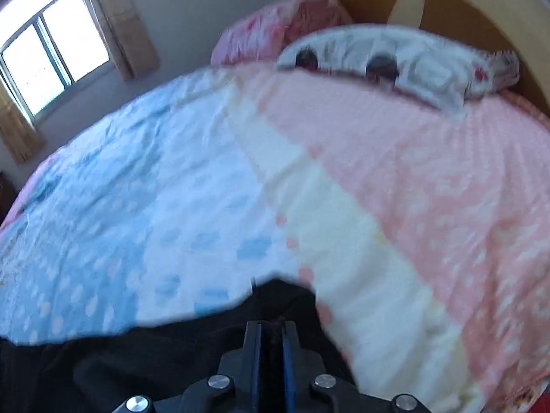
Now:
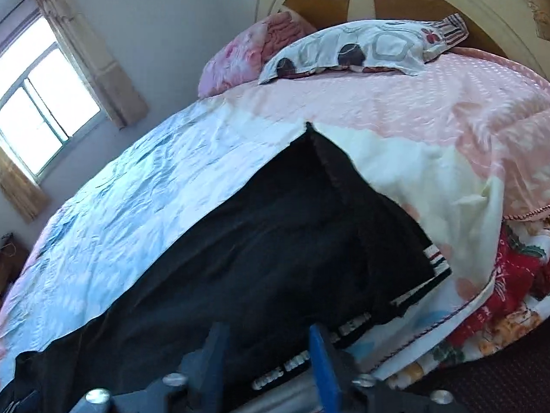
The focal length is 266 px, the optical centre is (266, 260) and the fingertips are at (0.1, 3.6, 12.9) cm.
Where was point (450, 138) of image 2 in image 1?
[466, 301]
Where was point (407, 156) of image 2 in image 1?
[403, 317]
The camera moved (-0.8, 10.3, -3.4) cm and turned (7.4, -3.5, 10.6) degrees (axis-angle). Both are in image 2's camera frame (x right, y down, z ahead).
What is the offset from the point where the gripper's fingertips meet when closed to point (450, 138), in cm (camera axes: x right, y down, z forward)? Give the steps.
Same point in image 1: (466, 301)
Lens distortion: too large to triangulate
Estimated depth ≈ 13.9 cm
Right of the camera ≈ 12.9 cm
Down from the camera ≈ -8.6 cm
Offset = (right, down, depth) − fingertips = (12.9, -8.6, 13.9) − (0.1, 3.6, 12.9) = (12.8, -12.2, 1.0) cm
Would closing now pinch that exact spot? no
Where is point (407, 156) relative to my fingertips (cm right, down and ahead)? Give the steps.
Same point in image 1: (403, 317)
Lens distortion: too large to triangulate
Estimated depth ≈ 15.8 cm
Right of the camera ≈ 9.9 cm
Down from the camera ≈ -7.3 cm
Offset = (right, down, depth) − fingertips = (9.9, -7.3, 15.8) − (0.1, 3.6, 12.9) = (9.8, -10.9, 2.9) cm
Would closing now pinch that exact spot? no
